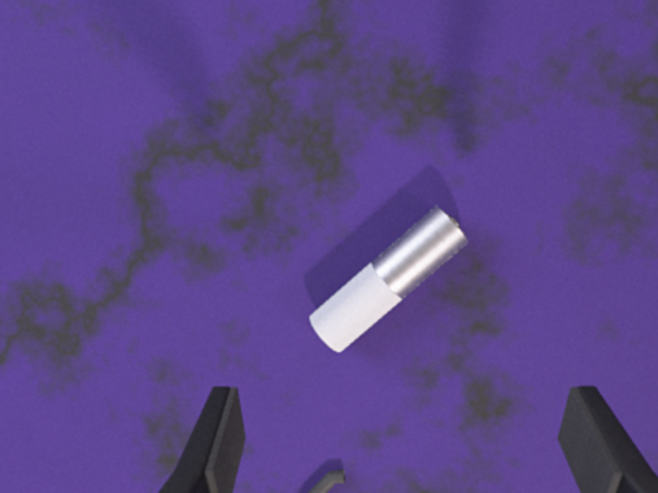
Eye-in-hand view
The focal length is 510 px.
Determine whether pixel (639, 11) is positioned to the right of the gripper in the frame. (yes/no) Yes
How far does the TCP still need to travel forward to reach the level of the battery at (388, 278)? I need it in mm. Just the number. 64
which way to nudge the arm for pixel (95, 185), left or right left
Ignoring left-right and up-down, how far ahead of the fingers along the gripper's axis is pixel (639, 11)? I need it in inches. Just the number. 4.5
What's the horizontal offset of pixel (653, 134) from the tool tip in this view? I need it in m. 0.099 right
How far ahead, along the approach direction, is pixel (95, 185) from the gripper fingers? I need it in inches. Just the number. 4.1
